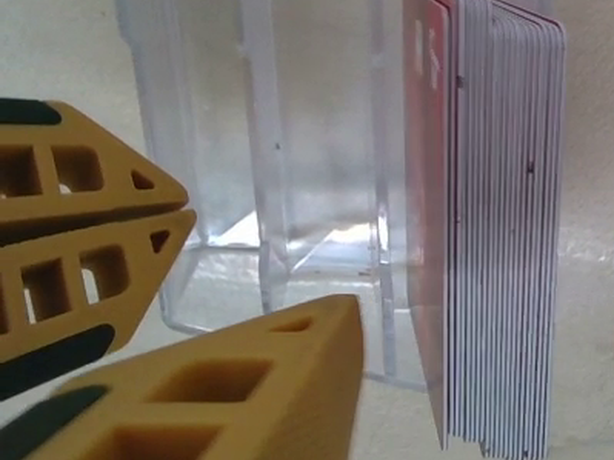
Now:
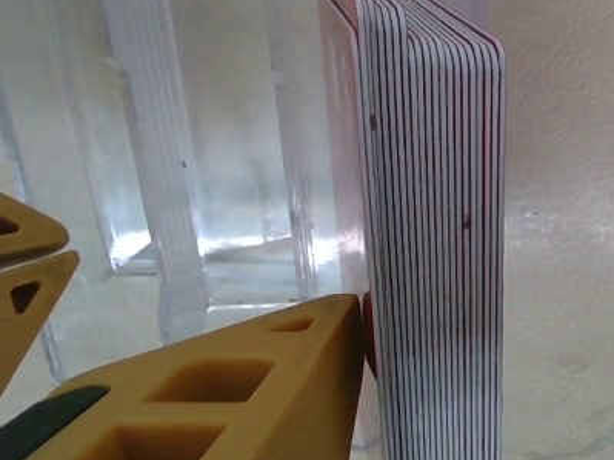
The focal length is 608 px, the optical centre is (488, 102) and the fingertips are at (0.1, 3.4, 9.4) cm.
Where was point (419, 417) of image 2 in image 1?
[482, 337]
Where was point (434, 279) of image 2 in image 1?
[502, 215]
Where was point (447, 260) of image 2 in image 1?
[513, 200]
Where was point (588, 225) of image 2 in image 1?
out of view
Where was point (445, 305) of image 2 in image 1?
[510, 239]
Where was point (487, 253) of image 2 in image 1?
[546, 194]
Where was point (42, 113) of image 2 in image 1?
[165, 101]
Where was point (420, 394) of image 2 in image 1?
[484, 316]
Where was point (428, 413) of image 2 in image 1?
[490, 334]
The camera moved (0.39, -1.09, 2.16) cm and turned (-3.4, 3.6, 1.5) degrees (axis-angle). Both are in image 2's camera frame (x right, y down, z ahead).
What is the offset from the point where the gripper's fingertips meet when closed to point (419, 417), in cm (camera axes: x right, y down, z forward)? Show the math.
In image 1: (482, 337)
Lens distortion: small
With the camera's turn undone = (482, 337) rotated by (3.4, -3.6, -1.5) degrees = (450, 297)
Shift in y = 297 − 417 = -120 px
Pixels from centre = 297 − 102 = 195 px
Depth = (focal length × move down − pixels from centre × move ahead) ÷ shift = (608 × (-1.09) − 195 × 2.16) ÷ (-120) = (-662.72 − 421.2) ÷ (-120) = -1083.92 ÷ (-120) = 9.0 cm
Right of the camera = (x − centre x) × depth ÷ focal length = (419 − 488) × 9.0 ÷ 608 = -1.0 cm
Down from the camera = (y − centre y) × depth ÷ focal length = (417 − 102) × 9.0 ÷ 608 = 4.7 cm
Offset = (right, down, depth) − fingertips = (-1.0, 4.7, 9.0) − (0.1, 3.4, 9.4) = (-1.1, 1.3, -0.4) cm
Between the fingers? yes
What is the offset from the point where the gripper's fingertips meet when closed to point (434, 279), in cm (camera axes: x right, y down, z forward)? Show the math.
In image 1: (502, 215)
Lens distortion: small
With the camera's turn undone = (502, 215) rotated by (3.4, -3.6, -1.5) degrees = (466, 178)
Shift in y = 178 − 279 = -101 px
Pixels from centre = 178 − 102 = 76 px
Depth = (focal length × move down − pixels from centre × move ahead) ÷ shift = (608 × (-1.09) − 76 × 2.16) ÷ (-101) = (-662.72 − 164.16) ÷ (-101) = -826.88 ÷ (-101) = 8.2 cm
Right of the camera = (x − centre x) × depth ÷ focal length = (434 − 488) × 8.2 ÷ 608 = -0.7 cm
Down from the camera = (y − centre y) × depth ÷ focal length = (279 − 102) × 8.2 ÷ 608 = 2.4 cm
Offset = (right, down, depth) − fingertips = (-0.7, 2.4, 8.2) − (0.1, 3.4, 9.4) = (-0.8, -1.0, -1.2) cm
Between the fingers? maybe
